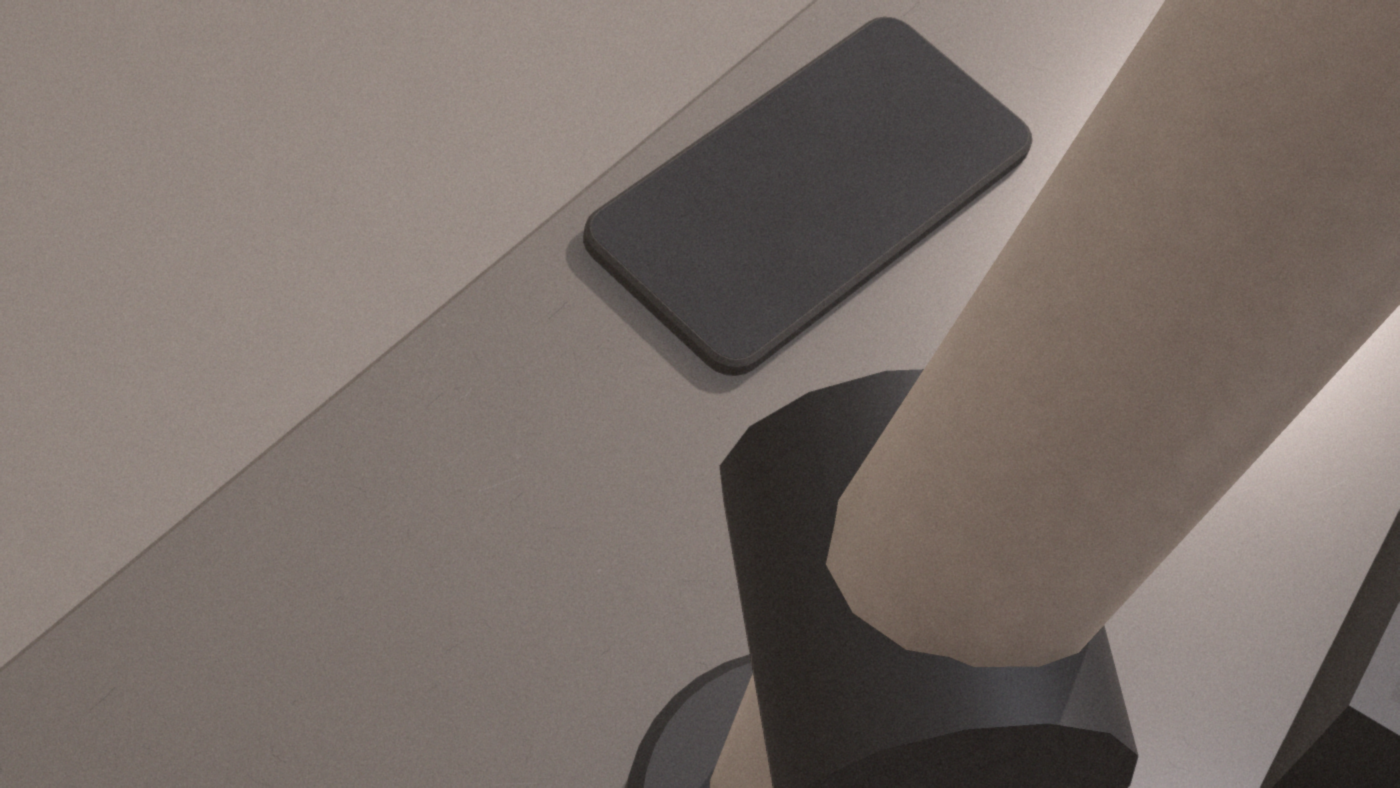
- Find the distance between the spot at x=918, y=384 and the camera.
- 427mm
- Give the depth of the phone at x=806, y=194 relative to the camera.
- 721mm
- Given 2000mm, is the spot at x=913, y=175 nearer the camera than that? Return a boolean.
- True
- Which lies at the greater depth: the spot at x=169, y=104 or the spot at x=969, y=582?
- The spot at x=169, y=104
